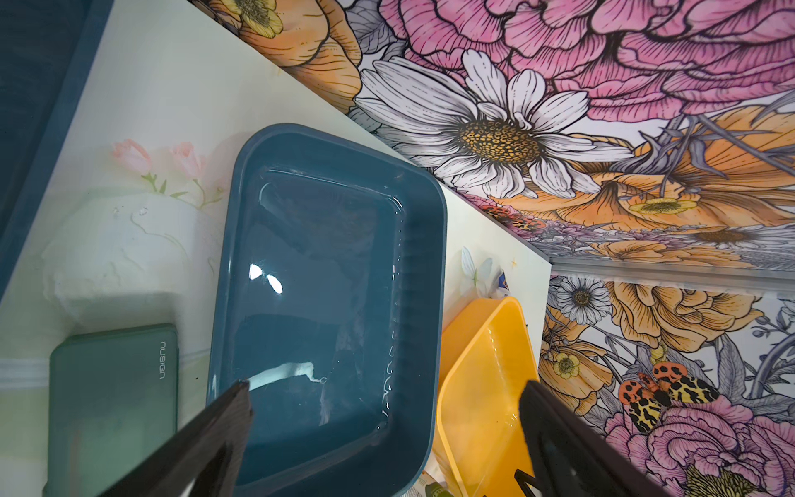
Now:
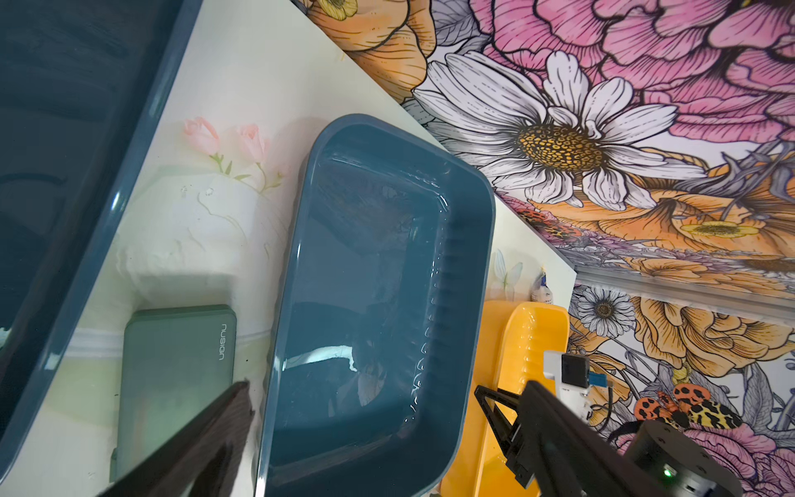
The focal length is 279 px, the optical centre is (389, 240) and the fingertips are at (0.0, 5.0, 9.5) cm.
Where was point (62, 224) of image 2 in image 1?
out of view
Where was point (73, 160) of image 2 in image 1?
out of view
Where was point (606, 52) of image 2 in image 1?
[510, 46]
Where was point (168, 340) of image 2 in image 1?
[101, 363]
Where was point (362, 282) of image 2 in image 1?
[318, 290]
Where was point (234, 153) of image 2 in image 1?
[168, 172]
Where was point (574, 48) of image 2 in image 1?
[482, 45]
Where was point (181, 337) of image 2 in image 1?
[115, 358]
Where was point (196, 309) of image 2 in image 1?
[132, 330]
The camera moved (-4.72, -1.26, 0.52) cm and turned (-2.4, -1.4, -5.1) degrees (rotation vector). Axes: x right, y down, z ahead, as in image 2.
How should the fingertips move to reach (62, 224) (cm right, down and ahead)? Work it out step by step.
In image 1: out of view, so can't triangulate
Estimated depth ≈ 16.7 cm
Right of the camera = (x - centre x) · depth / focal length = (62 - 389) · 16.7 / 279 = -19.6 cm
Down from the camera = (y - centre y) · depth / focal length = (224 - 240) · 16.7 / 279 = -1.0 cm
From the fingertips = (right, down, depth) - fingertips = (-19.6, -1.0, 16.7) - (0.0, 5.0, 9.5) = (-19.6, -6.0, 7.2) cm
Between the fingers? no
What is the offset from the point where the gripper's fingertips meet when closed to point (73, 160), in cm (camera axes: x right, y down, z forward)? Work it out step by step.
In image 1: out of view, so can't triangulate
Estimated depth ≈ 17.5 cm
Right of the camera ≈ -19.9 cm
Down from the camera ≈ -4.7 cm
From the fingertips = (right, down, depth) - fingertips = (-19.9, -4.7, 17.5) - (0.0, 5.0, 9.5) = (-19.9, -9.7, 8.0) cm
Between the fingers? no
